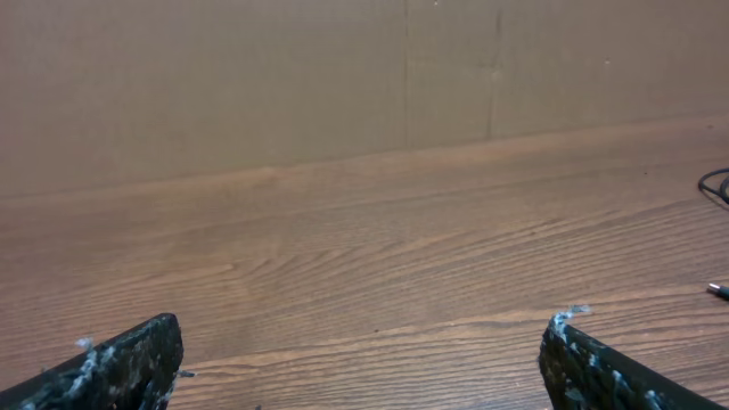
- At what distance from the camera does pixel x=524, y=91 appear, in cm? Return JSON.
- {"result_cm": 61.1}
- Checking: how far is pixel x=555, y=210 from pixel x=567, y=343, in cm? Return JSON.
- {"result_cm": 39.8}
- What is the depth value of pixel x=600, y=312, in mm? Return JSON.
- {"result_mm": 303}
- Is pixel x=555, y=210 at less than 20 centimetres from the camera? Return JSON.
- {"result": false}
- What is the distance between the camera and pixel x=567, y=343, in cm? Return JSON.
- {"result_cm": 8.4}
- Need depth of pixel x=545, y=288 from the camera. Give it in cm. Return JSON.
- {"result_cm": 33.1}
